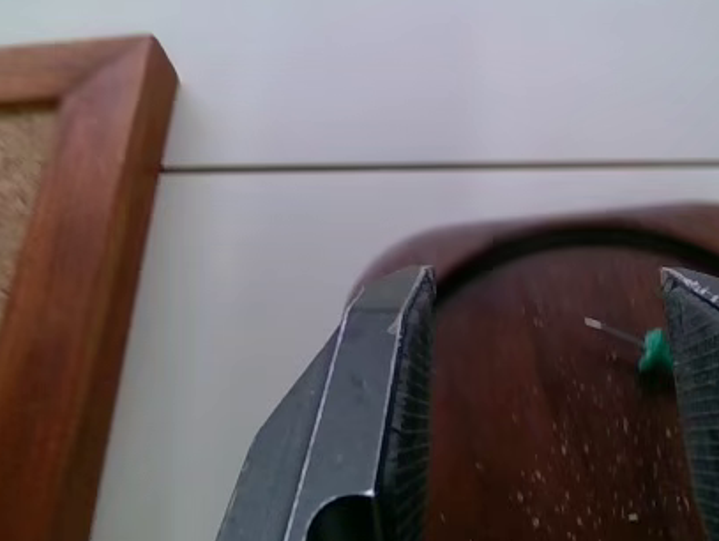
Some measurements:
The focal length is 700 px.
[request] Which lies at a shorter distance from the camera: the surface at (285,492) or the surface at (324,214)?
A. the surface at (285,492)
B. the surface at (324,214)
[reply] A.
[request] What distance separates the surface at (122,145) from the camera?
A. 0.309 m
B. 0.540 m
C. 0.176 m
[reply] C.
[request] How far is the surface at (175,403) from where the picture was taken?
A. 0.349 m
B. 0.235 m
C. 0.158 m
[reply] C.
[request] From the camera's point of view, which is nearer: the surface at (41,487) or the surface at (470,78)?
A. the surface at (41,487)
B. the surface at (470,78)
[reply] A.
[request] what is distance of the surface at (597,441) to the camera
A. 0.211 m
B. 0.063 m
C. 0.141 m
D. 0.094 m
[reply] C.
[request] How long would a straight line from the surface at (41,487) to the surface at (285,492) be?
A. 0.099 m
B. 0.144 m
[reply] A.
